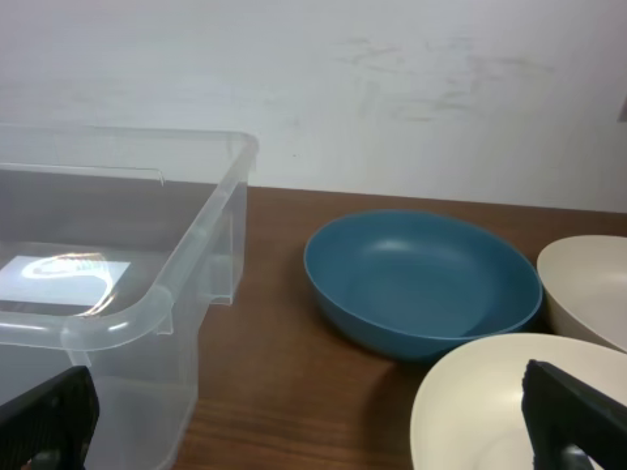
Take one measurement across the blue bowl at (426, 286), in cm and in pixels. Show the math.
Real span ≈ 18.8 cm
Edge pixels: (312, 285), (540, 285)
Apparent span = 540 - 312 = 228 px
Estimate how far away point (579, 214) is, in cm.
57.6
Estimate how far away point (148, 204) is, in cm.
42.9
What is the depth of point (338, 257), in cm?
42.3
